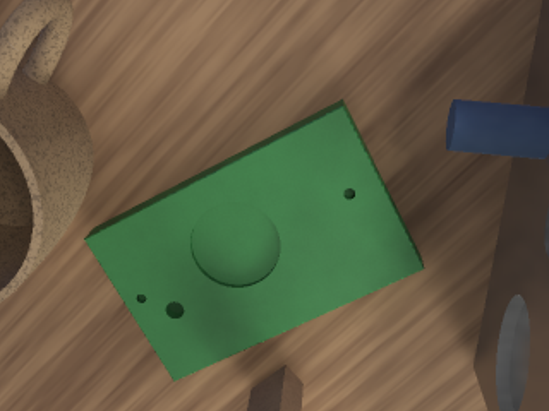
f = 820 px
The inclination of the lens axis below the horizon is 73°.
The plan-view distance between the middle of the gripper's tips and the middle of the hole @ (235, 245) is 6.4 cm.
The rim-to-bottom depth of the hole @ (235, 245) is 0.3 cm.
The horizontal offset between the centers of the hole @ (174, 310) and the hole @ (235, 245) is 4.0 cm.
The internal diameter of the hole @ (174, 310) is 0.8 cm.
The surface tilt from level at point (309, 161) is 0°.
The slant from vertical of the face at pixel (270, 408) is 0°.
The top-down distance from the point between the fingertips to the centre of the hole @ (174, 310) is 10.3 cm.
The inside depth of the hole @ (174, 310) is 0.6 cm.
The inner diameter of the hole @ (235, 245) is 3.7 cm.
